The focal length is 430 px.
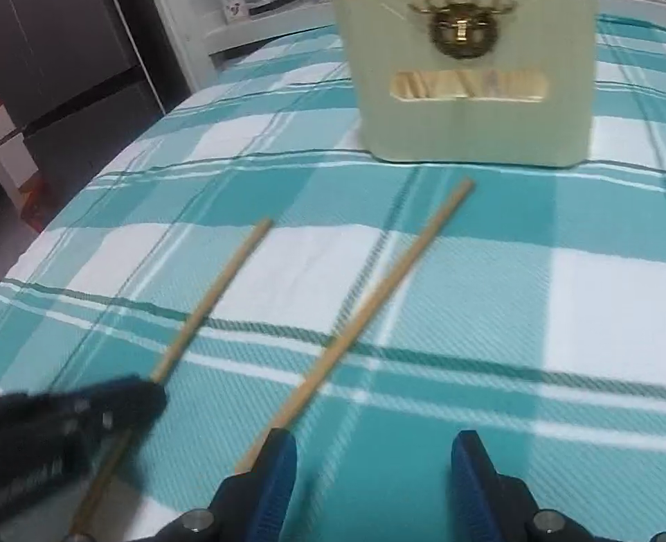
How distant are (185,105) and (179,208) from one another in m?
0.344

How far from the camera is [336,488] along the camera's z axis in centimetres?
13.9

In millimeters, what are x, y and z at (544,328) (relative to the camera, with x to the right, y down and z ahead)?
(90, 23, 164)

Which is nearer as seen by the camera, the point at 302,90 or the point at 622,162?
the point at 622,162

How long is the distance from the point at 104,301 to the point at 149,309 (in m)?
0.055

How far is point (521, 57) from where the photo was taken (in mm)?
204

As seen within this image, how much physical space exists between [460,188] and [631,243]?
10.4cm

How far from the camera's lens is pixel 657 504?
3.83 inches

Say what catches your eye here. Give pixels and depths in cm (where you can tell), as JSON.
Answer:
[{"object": "fridge", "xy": [25, 5]}, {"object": "plaid cloth", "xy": [656, 296], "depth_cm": 15.8}, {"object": "cream utensil holder", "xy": [476, 81], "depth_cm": 22.7}]

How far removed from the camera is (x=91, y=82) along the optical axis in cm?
95.8

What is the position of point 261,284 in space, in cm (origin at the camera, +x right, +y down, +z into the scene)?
(-4.0, 0.7, 23.3)

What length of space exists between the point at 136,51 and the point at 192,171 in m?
0.695

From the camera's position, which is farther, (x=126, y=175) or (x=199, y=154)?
(x=126, y=175)

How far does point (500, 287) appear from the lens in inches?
7.38

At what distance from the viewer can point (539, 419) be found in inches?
5.39

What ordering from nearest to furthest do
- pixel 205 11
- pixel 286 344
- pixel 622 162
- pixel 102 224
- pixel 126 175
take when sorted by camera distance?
pixel 286 344 → pixel 622 162 → pixel 102 224 → pixel 126 175 → pixel 205 11

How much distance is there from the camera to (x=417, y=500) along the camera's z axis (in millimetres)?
129

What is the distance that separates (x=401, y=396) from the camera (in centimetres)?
16.1
